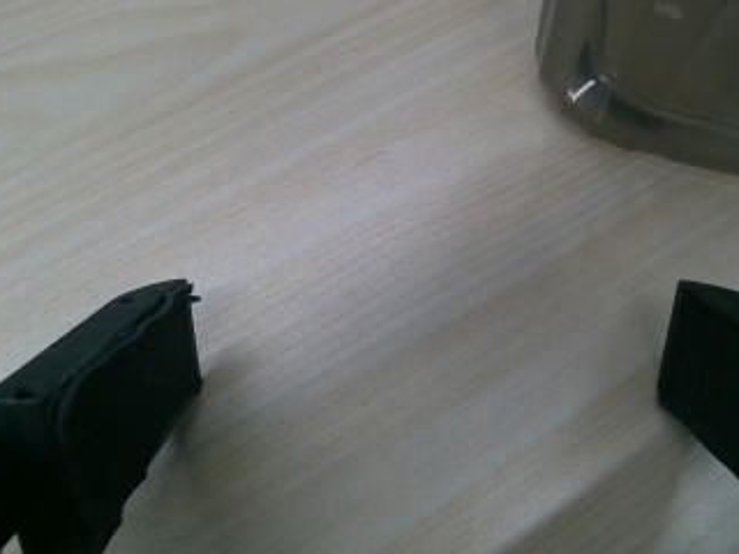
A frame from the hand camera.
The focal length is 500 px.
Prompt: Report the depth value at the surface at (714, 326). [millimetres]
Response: 75 millimetres

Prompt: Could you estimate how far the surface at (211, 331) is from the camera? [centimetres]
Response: 10.6 centimetres

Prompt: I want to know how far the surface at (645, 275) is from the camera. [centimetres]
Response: 10.9 centimetres

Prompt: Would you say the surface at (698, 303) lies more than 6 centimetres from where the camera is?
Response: yes

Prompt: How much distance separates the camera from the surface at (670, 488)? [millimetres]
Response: 90 millimetres

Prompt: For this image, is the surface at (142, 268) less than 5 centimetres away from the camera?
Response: no

